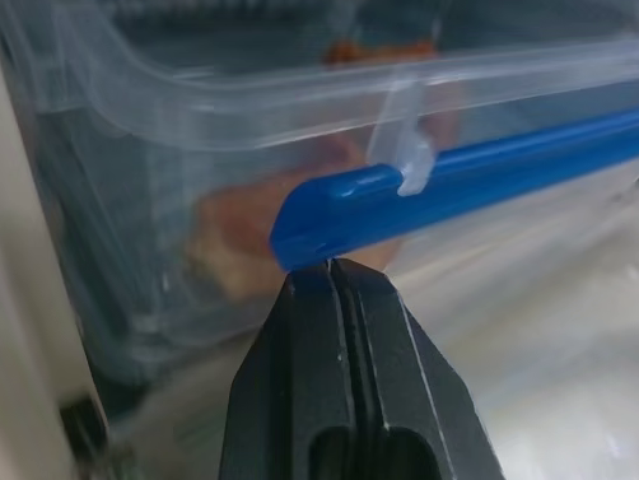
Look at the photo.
> Report the depth value at pixel <420, 112>. (Unit: cm) Return JSON.
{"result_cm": 9.3}
> does pixel <544, 157> sit closer to the lens than pixel <453, 387> does
Return JSON.
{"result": false}
> Give the depth of pixel <280, 229> relative to the camera. (Unit: cm) Return JSON.
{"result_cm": 8.7}
> I want to know how far pixel <289, 247> is from the camera. (Unit: cm) Return JSON.
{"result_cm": 8.8}
> Which is closer to the camera if you compare pixel <365, 180> and pixel <396, 377>? Return JSON.
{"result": "pixel <396, 377>"}
